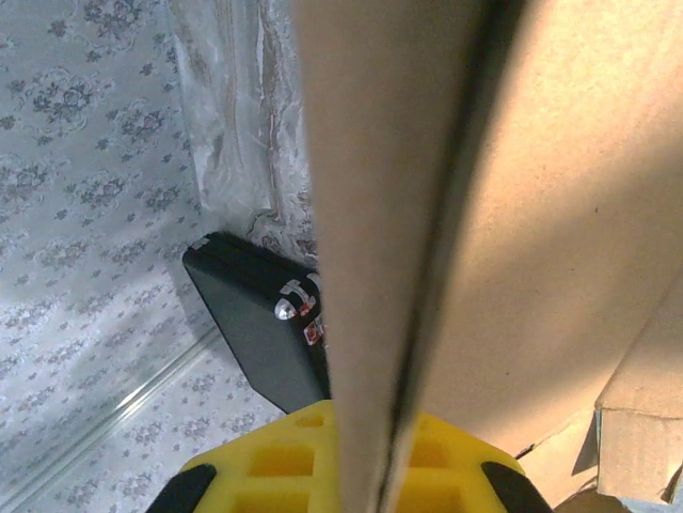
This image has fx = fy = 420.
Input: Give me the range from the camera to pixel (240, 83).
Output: about 34.8 centimeters
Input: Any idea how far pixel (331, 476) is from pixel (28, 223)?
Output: about 46.9 centimeters
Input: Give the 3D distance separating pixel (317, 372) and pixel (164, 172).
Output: about 30.4 centimeters
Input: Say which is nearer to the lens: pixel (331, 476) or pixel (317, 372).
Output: pixel (331, 476)
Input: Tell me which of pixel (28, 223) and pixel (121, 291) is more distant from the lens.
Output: pixel (121, 291)
